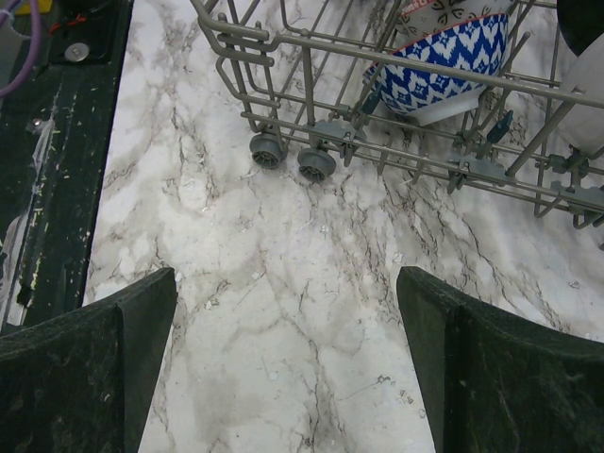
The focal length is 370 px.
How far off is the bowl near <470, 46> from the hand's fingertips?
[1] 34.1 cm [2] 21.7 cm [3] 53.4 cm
2
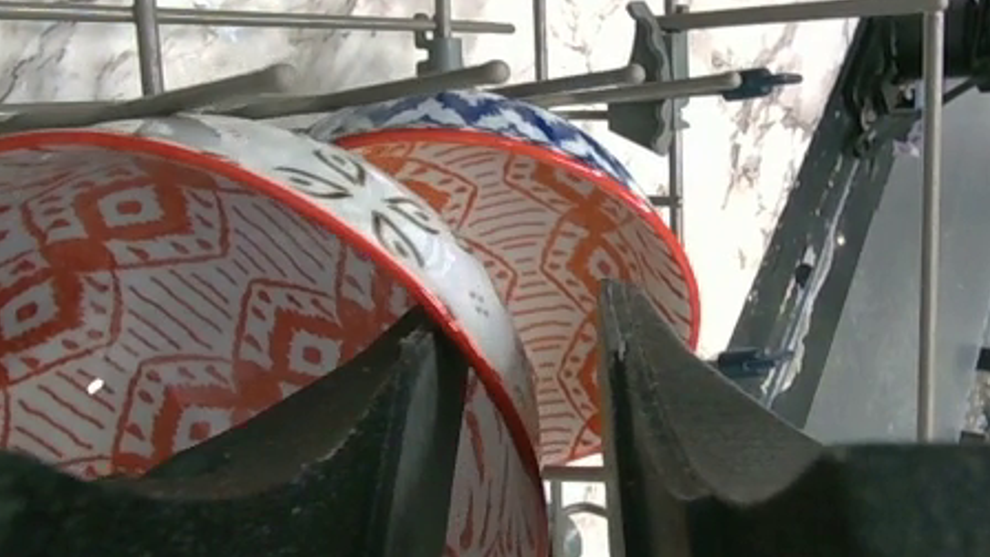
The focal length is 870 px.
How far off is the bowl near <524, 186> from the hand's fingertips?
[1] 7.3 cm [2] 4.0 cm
2
